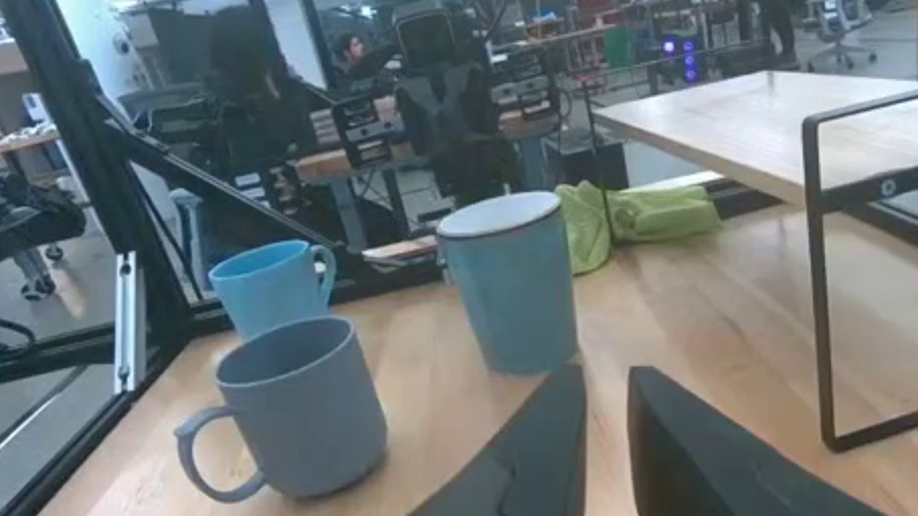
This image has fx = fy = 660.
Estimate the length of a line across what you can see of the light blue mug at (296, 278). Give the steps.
Real size: about 11.2 cm
Edges: (222, 301), (336, 267)
Size in pixels = sqrt((336 - 222)^2 + (301 - 267)^2) = 119 px
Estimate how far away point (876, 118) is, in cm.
40.6
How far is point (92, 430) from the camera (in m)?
0.545
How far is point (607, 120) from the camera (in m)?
0.610
